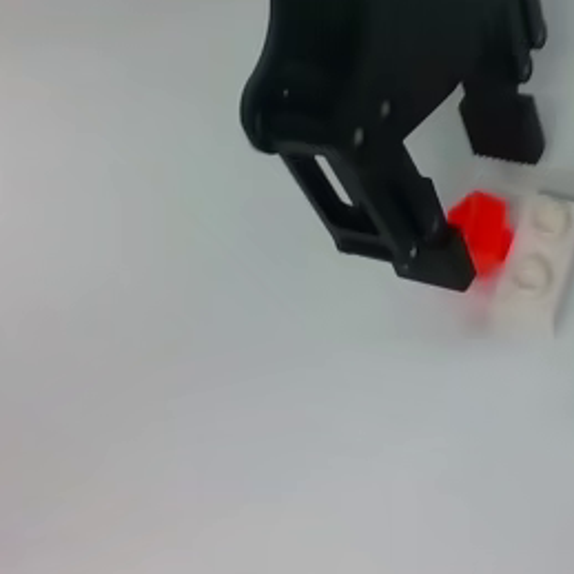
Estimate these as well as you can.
the white block at (541, 260) measured width (centimetres): 1.5
the white block at (541, 260) measured length (centimetres): 3.3
the small red block at (477, 222) distance from viewpoint (centimetres): 32.5
